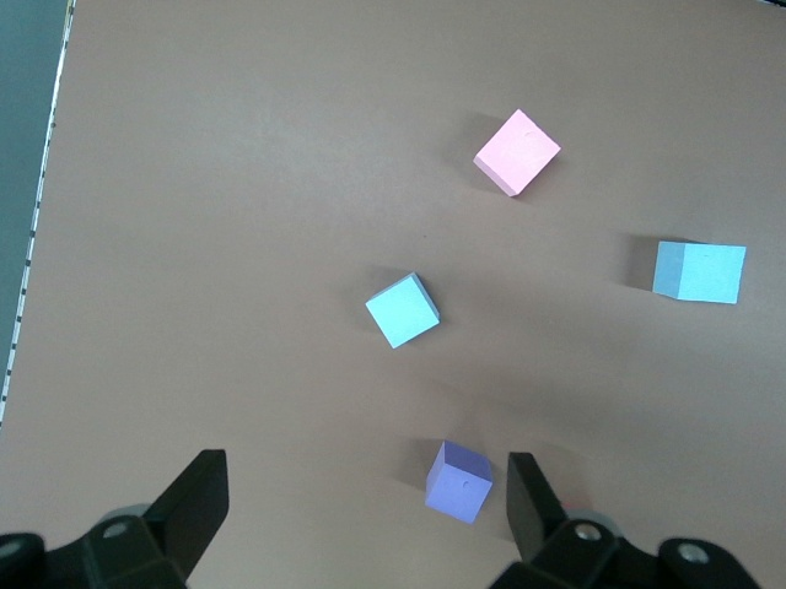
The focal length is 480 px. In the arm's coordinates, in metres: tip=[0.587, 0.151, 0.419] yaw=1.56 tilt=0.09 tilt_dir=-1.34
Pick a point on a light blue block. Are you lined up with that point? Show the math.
Light blue block: pixel (402, 309)
Where the gripper would land: (416, 319)
Gap right in the picture ~ -0.015 m
Gap up in the picture ~ 0.011 m
Picture right, in the arm's axes = (cos(yaw), sin(yaw)) = (cos(1.56), sin(1.56)) = (0.011, 1.000)
Picture up, in the arm's axes = (-sin(yaw), cos(yaw)) = (-1.000, 0.011)
Move = gap right * picture right + gap up * picture up = -0.015 * (0.011, 1.000) + 0.011 * (-1.000, 0.011) = (-0.011, -0.015) m
Goal = tip + move = (0.587, 0.151) + (-0.011, -0.015) = (0.576, 0.136) m
Length of the move = sqrt((-0.011)**2 + (-0.015)**2) = 0.019 m
Lined up (within 0.02 m)? 0.019 < 0.02, so yes
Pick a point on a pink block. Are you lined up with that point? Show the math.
Pink block: pixel (513, 156)
Where the gripper would land: (416, 319)
Gap right in the picture ~ 0.104 m
Gap up in the picture ~ 0.171 m
Picture right, in the arm's axes = (cos(yaw), sin(yaw)) = (cos(1.56), sin(1.56)) = (0.011, 1.000)
Picture up, in the arm's axes = (-sin(yaw), cos(yaw)) = (-1.000, 0.011)
Move = gap right * picture right + gap up * picture up = 0.104 * (0.011, 1.000) + 0.171 * (-1.000, 0.011) = (-0.170, 0.106) m
Goal = tip + move = (0.587, 0.151) + (-0.170, 0.106) = (0.417, 0.257) m
Length of the move = sqrt((-0.170)**2 + 0.106**2) = 0.200 m
Lined up (within 0.02 m)? 0.200 >= 0.02, so no
